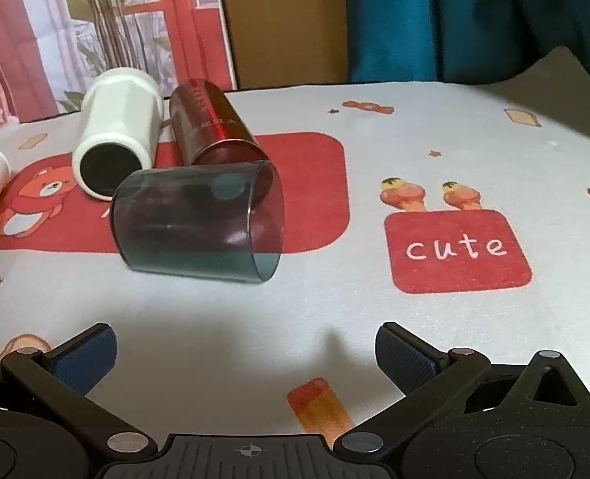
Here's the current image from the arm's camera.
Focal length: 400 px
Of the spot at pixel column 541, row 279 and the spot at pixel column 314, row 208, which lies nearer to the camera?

spot at pixel column 541, row 279

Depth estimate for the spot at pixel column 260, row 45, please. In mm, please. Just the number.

620

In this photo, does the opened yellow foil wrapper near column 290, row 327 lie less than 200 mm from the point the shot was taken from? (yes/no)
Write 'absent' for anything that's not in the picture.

absent

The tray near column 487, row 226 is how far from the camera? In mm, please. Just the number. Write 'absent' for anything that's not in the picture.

absent

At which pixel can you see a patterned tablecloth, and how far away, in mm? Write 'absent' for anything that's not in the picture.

column 425, row 148, 345 mm

